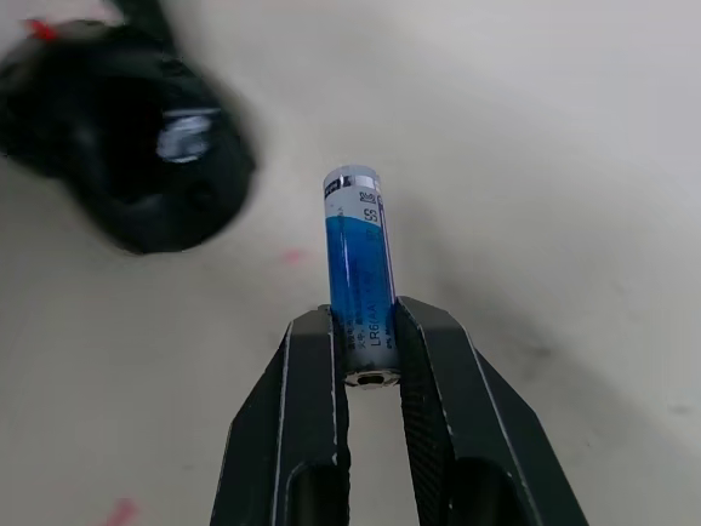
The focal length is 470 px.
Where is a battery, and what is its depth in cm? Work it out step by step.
Pixel: (363, 257)
Opposite edges: (328, 277), (391, 273)
Apparent size = √((391 − 328)² + (277 − 273)²) = 63 px
Actual size ≈ 1.3 cm
Distance = focal length × actual size / apparent size = 470 × 1.3 / 63 = 9.7 cm
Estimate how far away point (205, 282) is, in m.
0.15
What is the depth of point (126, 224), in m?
0.15
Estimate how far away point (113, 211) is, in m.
0.15
